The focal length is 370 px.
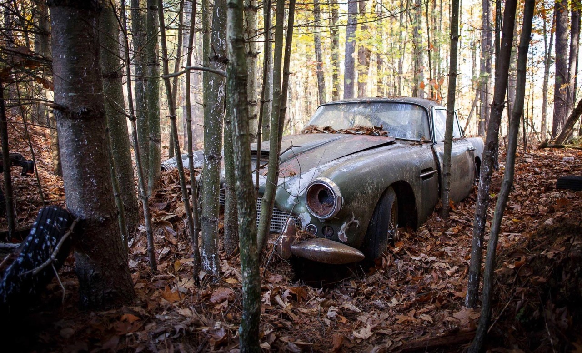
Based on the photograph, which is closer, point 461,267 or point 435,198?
point 461,267

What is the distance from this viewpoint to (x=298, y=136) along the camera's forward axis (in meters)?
4.65

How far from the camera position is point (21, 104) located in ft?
6.32

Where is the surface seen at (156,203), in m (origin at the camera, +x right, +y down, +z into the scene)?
(-1.47, 0.30, 4.07)

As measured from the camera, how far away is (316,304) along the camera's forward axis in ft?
9.11

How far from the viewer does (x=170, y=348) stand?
1889 millimetres

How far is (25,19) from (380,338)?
9.50ft

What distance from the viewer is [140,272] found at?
2.79 metres

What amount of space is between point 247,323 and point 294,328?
0.73m

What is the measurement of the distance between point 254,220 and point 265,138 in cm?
459

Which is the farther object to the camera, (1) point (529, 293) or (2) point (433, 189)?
(2) point (433, 189)

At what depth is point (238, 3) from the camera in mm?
1575

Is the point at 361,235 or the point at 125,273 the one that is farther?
the point at 361,235

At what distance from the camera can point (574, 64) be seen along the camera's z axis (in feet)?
37.6

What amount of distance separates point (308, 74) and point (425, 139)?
18322 mm

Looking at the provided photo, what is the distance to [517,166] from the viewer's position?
24.0 feet

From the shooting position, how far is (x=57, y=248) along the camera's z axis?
1770 mm

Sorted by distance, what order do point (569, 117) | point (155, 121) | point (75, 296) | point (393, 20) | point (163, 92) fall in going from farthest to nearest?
1. point (163, 92)
2. point (393, 20)
3. point (569, 117)
4. point (155, 121)
5. point (75, 296)

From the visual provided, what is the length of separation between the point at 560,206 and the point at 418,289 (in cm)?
194

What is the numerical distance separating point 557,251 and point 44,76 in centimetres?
366

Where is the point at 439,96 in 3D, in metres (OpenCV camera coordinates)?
(3.94, -2.11, 9.82)

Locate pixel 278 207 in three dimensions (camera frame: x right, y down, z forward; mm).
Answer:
(-106, 274, 3266)

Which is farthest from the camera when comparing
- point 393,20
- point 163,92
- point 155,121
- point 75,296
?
point 163,92
